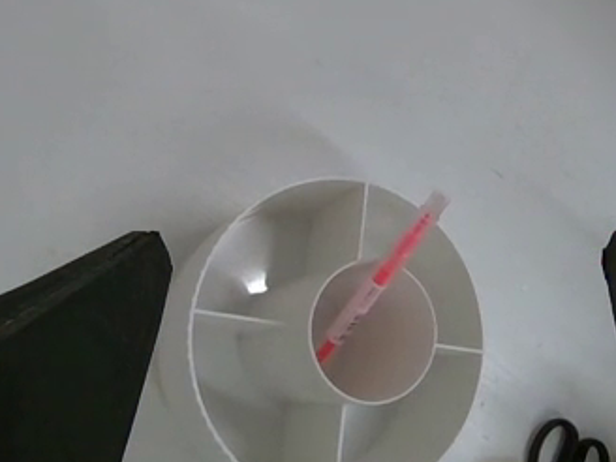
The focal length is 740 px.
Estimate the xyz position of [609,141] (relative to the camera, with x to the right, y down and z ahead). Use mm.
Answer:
(242, -71, 561)

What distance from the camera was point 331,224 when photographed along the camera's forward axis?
0.382m

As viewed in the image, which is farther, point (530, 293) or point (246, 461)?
point (530, 293)

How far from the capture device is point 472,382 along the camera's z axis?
0.362 metres

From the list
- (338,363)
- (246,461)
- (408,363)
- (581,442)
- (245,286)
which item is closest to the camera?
(408,363)

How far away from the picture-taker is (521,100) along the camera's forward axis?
53.2 cm

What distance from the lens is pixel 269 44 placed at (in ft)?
1.507

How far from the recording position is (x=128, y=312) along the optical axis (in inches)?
5.44

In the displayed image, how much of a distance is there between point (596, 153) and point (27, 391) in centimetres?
52.5

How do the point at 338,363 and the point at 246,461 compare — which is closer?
the point at 338,363

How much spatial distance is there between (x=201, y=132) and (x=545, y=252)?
10.00 inches

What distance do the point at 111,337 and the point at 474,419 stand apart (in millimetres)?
375

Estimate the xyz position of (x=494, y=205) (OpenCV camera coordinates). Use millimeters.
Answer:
(131, -18, 503)

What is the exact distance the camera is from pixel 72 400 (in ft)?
0.389

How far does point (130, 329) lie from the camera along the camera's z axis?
0.458 feet

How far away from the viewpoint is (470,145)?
50.5cm

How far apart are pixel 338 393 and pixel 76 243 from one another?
0.553 feet

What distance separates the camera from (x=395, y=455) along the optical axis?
0.365 m

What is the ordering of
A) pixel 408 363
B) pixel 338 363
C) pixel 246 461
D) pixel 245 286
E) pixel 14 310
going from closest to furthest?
1. pixel 14 310
2. pixel 408 363
3. pixel 338 363
4. pixel 246 461
5. pixel 245 286

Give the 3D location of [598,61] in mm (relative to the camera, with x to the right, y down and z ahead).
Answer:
(240, -140, 575)

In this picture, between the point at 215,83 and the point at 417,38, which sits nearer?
the point at 215,83

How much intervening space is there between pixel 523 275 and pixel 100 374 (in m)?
0.416

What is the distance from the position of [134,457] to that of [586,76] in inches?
16.82
